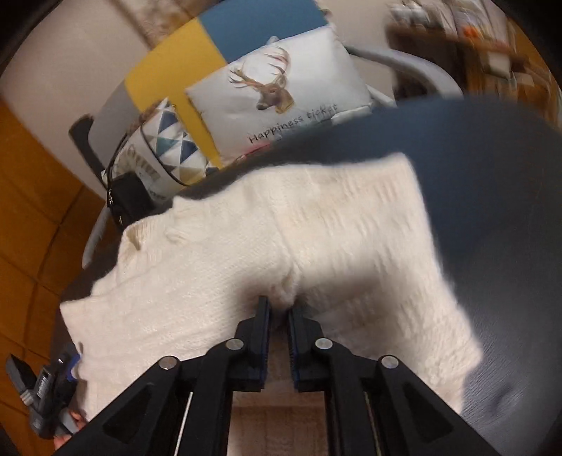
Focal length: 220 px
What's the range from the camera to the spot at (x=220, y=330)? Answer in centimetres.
Around 13.1 centimetres.
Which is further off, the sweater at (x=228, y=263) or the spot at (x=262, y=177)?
The spot at (x=262, y=177).
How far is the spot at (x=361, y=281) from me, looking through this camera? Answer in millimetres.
Around 107 millimetres.
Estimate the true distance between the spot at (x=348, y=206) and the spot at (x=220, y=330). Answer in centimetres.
Around 11.6 centimetres.
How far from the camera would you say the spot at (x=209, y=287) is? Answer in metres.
Around 0.154 metres.
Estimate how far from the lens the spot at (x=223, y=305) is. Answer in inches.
Around 5.5 inches.
